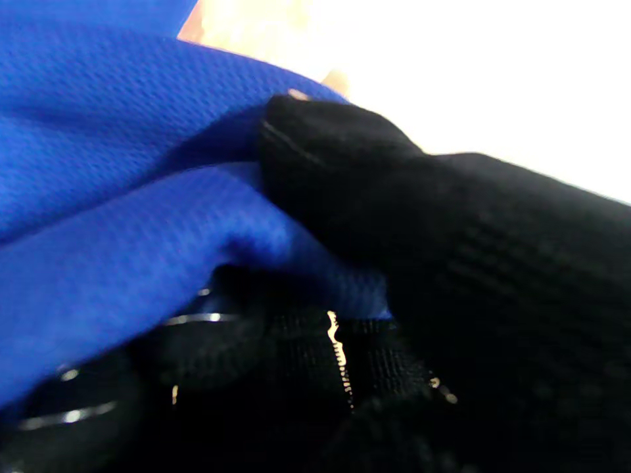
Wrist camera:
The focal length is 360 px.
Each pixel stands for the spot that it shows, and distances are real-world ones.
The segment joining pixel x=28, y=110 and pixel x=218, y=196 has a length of 71 mm.
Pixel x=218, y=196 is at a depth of 75 mm.
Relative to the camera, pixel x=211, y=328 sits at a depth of 76 mm.
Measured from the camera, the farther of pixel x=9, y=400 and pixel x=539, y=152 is pixel x=539, y=152.
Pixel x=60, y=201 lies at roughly 98 mm from the camera.
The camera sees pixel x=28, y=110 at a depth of 96 mm.
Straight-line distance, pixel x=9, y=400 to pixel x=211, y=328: 39 mm.
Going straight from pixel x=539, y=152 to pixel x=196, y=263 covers 538 mm.
